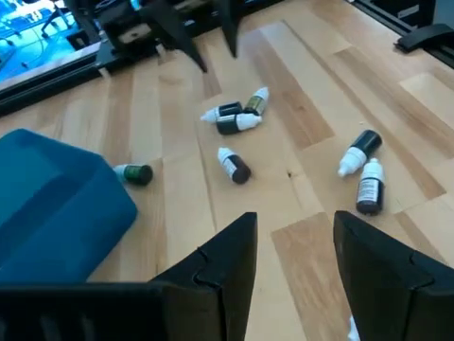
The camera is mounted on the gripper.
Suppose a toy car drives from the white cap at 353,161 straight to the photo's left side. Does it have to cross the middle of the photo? Yes
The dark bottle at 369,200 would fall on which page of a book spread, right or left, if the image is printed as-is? Right
